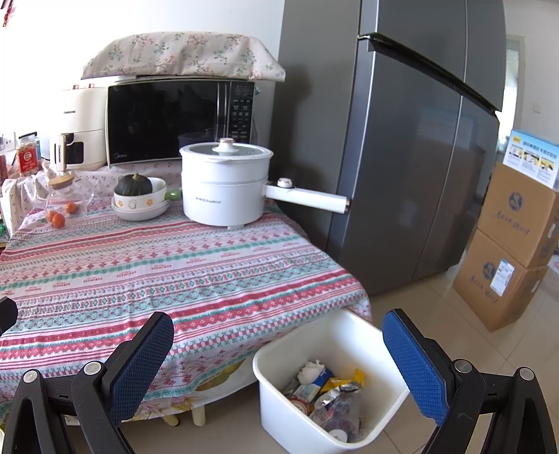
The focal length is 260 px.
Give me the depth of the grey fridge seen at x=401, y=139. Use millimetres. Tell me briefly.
Looking through the camera, the grey fridge seen at x=401, y=139 is about 607 millimetres away.
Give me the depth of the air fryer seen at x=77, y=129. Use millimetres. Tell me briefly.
Looking through the camera, the air fryer seen at x=77, y=129 is about 601 millimetres away.
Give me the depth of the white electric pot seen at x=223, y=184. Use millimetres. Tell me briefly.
Looking through the camera, the white electric pot seen at x=223, y=184 is about 568 millimetres away.
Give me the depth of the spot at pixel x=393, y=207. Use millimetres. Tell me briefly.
Looking through the camera, the spot at pixel x=393, y=207 is about 711 millimetres away.
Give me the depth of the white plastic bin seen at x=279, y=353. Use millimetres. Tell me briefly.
Looking through the camera, the white plastic bin seen at x=279, y=353 is about 417 millimetres away.
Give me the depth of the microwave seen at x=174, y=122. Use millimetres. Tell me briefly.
Looking through the camera, the microwave seen at x=174, y=122 is about 674 millimetres away.
